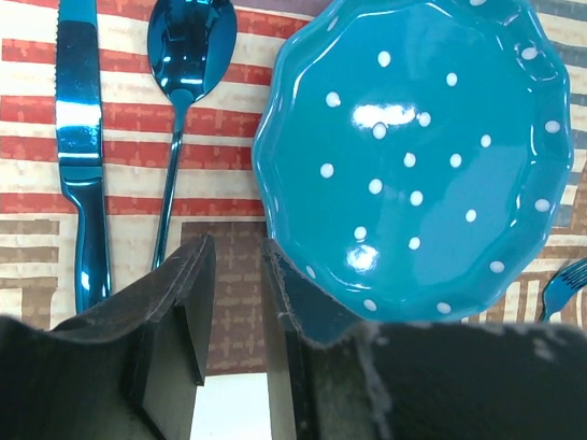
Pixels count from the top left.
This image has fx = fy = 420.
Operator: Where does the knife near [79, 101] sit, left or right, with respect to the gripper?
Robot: left
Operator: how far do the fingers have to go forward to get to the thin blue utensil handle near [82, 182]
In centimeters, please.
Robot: 4.6 cm
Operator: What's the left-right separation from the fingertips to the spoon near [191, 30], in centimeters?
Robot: 2.0 cm to the left
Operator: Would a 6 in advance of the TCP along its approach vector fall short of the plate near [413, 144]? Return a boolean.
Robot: false
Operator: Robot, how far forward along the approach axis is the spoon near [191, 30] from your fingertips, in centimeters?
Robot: 8.6 cm
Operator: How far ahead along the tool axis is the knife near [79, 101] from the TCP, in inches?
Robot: 2.8 in
